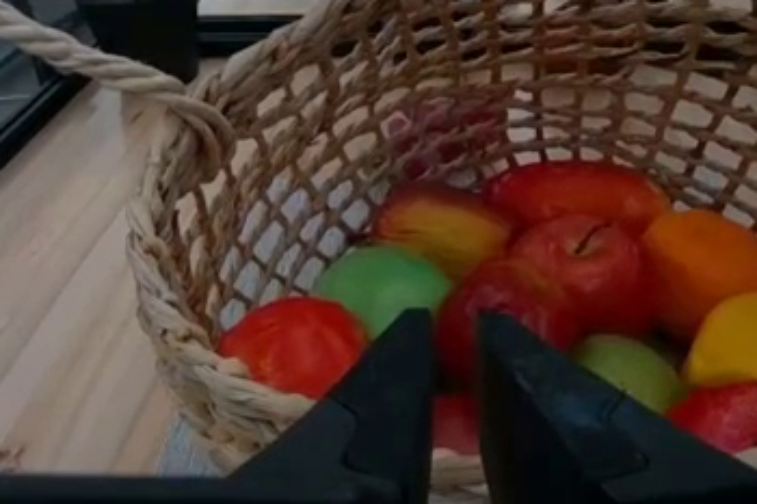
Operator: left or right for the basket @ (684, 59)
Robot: Right for the basket @ (684, 59).
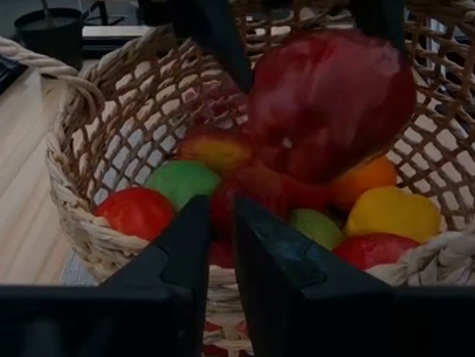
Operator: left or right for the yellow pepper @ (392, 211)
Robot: Right for the yellow pepper @ (392, 211).
